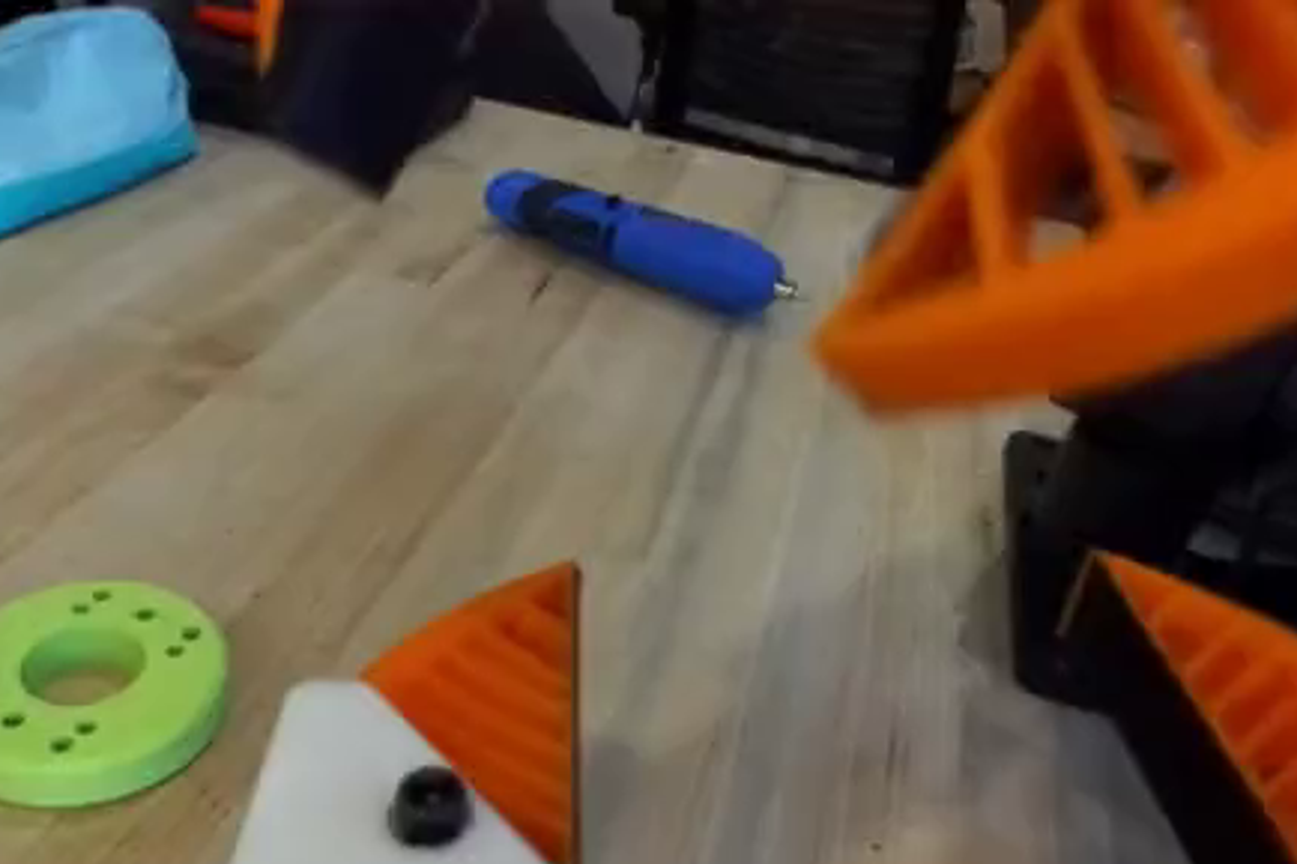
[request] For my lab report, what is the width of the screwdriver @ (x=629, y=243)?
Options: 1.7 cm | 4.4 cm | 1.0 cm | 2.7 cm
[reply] 4.4 cm
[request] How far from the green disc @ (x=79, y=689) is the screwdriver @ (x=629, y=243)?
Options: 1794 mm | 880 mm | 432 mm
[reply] 432 mm
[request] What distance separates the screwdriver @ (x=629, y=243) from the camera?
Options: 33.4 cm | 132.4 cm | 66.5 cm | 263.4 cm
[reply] 66.5 cm
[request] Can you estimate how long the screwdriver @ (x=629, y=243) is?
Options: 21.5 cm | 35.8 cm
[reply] 21.5 cm
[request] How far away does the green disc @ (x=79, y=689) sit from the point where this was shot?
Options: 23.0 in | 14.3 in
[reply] 14.3 in
